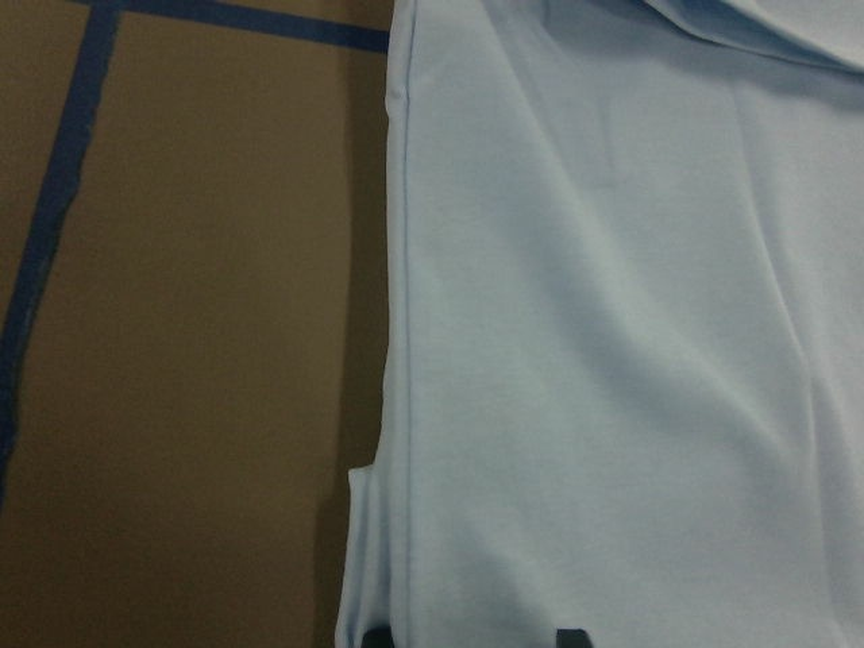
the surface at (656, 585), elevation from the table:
0 millimeters
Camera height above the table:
182 millimeters
